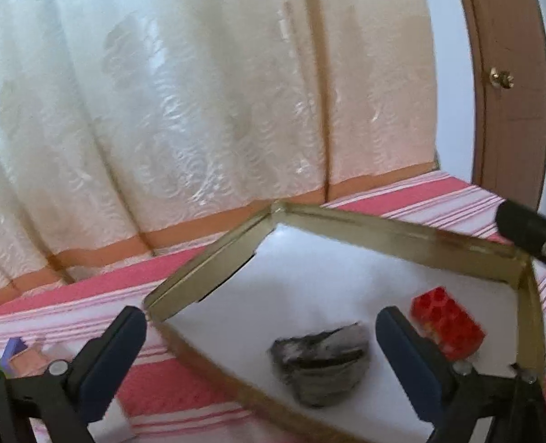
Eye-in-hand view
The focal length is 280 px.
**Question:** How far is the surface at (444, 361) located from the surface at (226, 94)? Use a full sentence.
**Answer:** The surface at (444, 361) and the surface at (226, 94) are 34.1 centimetres apart.

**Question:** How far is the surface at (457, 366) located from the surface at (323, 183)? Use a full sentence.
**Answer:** The surface at (457, 366) and the surface at (323, 183) are 35.3 centimetres apart.

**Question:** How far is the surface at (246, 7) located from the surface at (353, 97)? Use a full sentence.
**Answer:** The surface at (246, 7) and the surface at (353, 97) are 18.2 centimetres apart.

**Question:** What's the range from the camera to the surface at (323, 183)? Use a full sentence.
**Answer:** The distance between the camera and the surface at (323, 183) comes out to 40.1 centimetres.

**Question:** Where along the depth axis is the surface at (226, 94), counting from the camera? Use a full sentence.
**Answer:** From the look of it, the surface at (226, 94) is 31.7 centimetres from the camera.

